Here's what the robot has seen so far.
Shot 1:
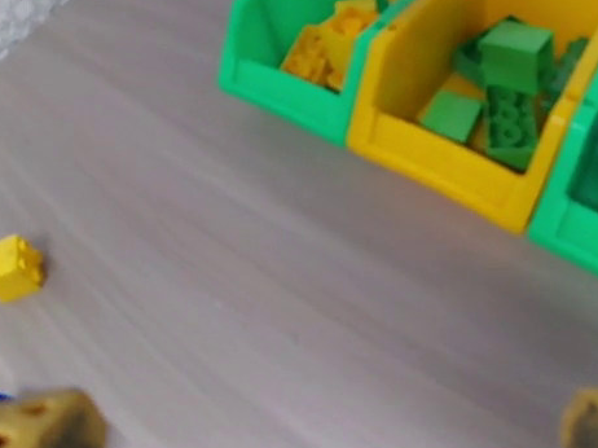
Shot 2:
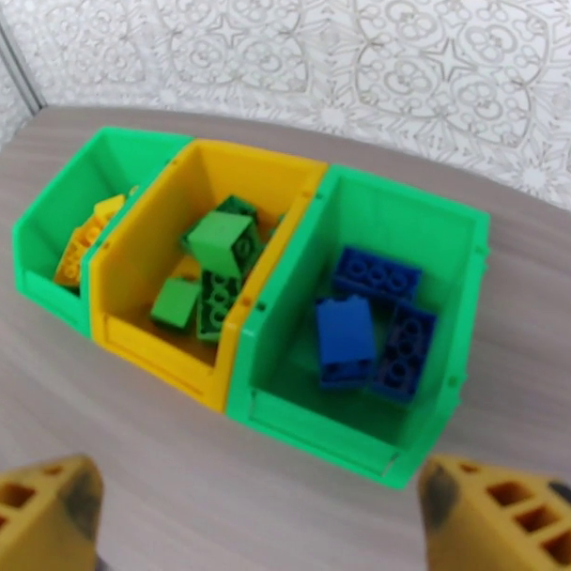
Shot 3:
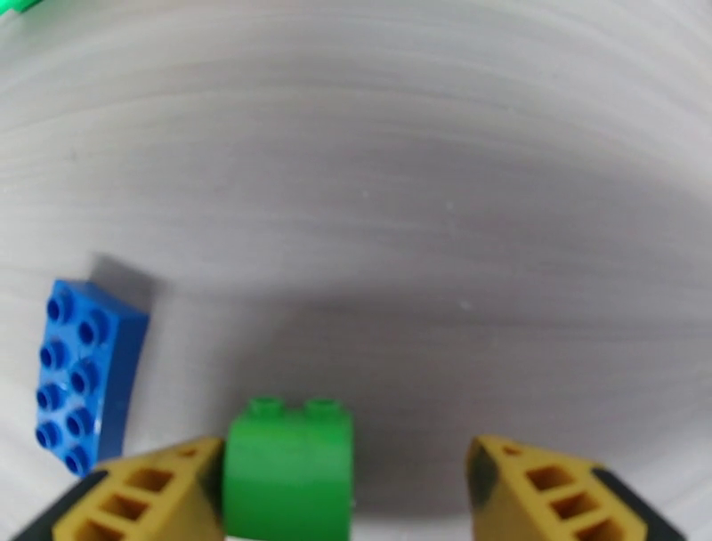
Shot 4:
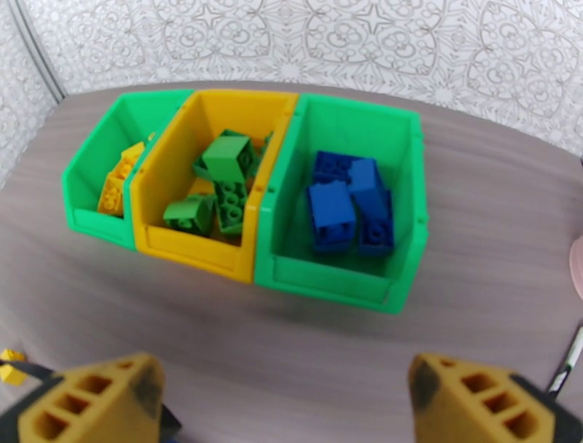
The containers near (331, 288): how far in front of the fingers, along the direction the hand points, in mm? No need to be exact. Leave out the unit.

124

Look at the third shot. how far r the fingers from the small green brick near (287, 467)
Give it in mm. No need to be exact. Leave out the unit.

25

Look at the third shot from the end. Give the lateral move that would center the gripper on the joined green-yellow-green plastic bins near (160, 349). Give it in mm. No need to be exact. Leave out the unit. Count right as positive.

-71

